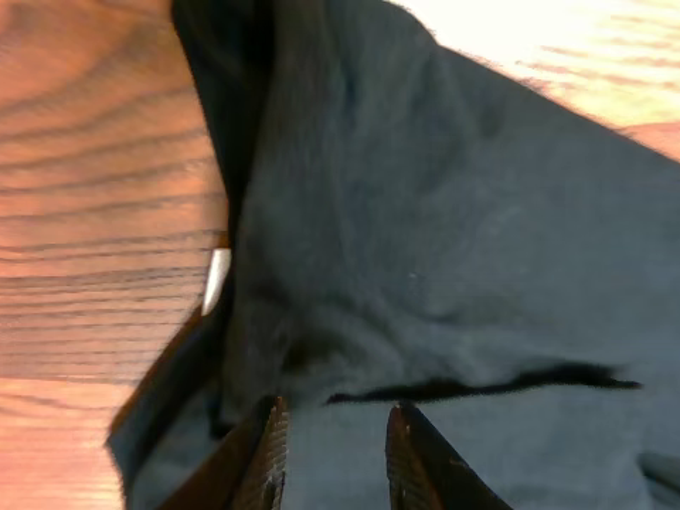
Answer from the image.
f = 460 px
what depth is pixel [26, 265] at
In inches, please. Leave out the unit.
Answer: 5.8
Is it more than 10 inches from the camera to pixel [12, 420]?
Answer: Nope
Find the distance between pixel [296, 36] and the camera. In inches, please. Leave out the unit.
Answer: 5.0
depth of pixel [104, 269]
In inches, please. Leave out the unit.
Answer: 5.9
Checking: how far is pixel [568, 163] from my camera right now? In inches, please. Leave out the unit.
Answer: 6.1
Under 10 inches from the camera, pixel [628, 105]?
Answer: Yep
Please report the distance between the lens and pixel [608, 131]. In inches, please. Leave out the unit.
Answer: 5.9
